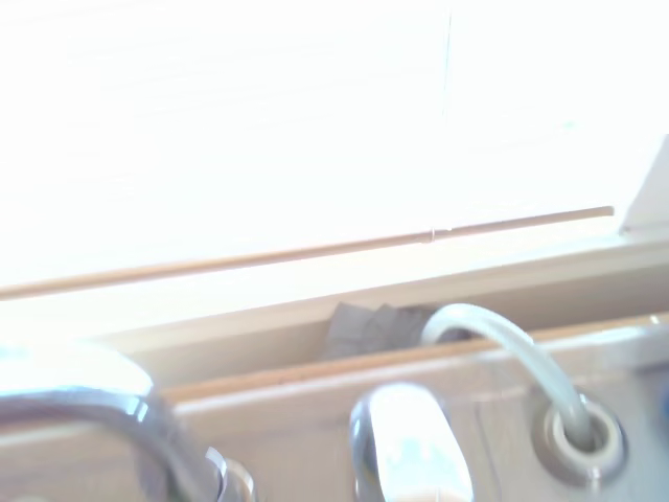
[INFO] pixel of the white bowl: Not found.
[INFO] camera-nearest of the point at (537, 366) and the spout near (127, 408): The spout near (127, 408).
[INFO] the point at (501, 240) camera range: 20.6 inches.
